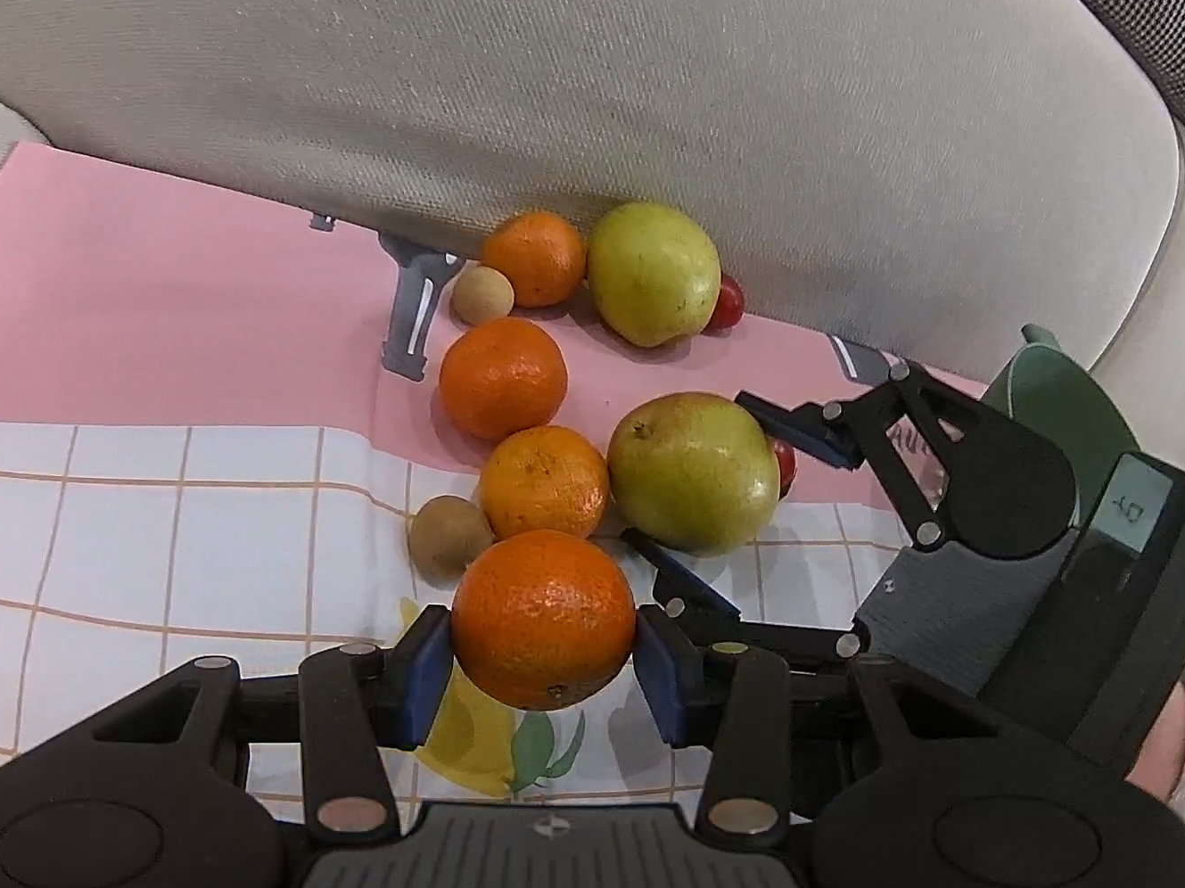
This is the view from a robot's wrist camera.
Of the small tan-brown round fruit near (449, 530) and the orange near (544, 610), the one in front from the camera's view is the orange.
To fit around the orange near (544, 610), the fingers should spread 37 millimetres.
